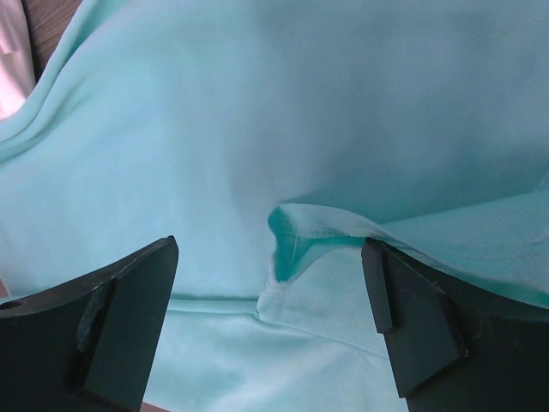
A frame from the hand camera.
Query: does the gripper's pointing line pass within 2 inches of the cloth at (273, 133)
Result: yes
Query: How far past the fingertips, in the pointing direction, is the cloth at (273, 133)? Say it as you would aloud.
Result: two inches
